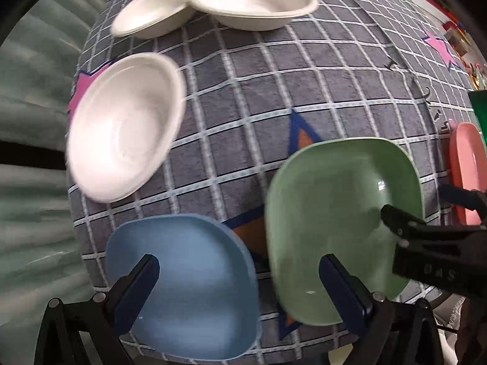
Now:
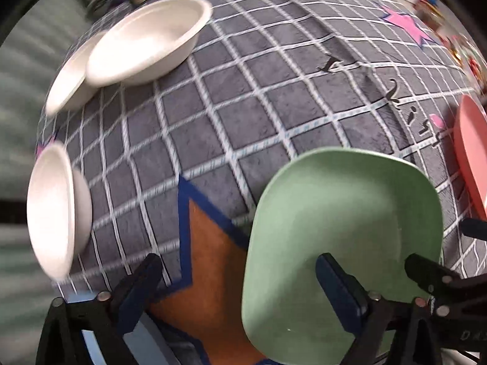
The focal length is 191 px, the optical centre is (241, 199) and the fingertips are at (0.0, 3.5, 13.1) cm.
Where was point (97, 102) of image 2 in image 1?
[178, 37]
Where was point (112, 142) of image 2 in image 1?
[207, 71]
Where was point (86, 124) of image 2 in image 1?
[166, 52]
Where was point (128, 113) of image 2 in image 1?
[229, 50]
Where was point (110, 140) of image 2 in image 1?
[204, 68]
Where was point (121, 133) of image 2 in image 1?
[221, 64]
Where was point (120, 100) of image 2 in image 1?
[216, 38]
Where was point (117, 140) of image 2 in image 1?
[216, 69]
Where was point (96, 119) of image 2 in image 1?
[180, 50]
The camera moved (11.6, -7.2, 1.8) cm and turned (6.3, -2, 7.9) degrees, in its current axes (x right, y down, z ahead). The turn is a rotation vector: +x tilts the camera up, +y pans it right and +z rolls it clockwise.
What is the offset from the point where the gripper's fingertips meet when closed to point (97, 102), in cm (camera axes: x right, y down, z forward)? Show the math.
Same point in image 1: (178, 37)
Lens distortion: too large to triangulate
Depth by eye ≈ 15.3 cm
Right of the camera ≈ -16.8 cm
Down from the camera ≈ -11.4 cm
Offset = (right, down, depth) - fingertips = (-16.8, -11.4, 15.3) - (0.0, 3.5, 13.1) = (-16.8, -14.9, 2.2) cm
Is that point where the fingertips would close? no
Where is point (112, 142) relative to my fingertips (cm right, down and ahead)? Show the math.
Same point in image 1: (207, 71)
Lens distortion: too large to triangulate
Depth by eye ≈ 14.0 cm
Right of the camera ≈ -11.8 cm
Down from the camera ≈ -5.2 cm
Offset = (right, down, depth) - fingertips = (-11.8, -5.2, 14.0) - (0.0, 3.5, 13.1) = (-11.8, -8.7, 0.9) cm
Is that point where the fingertips would close? no
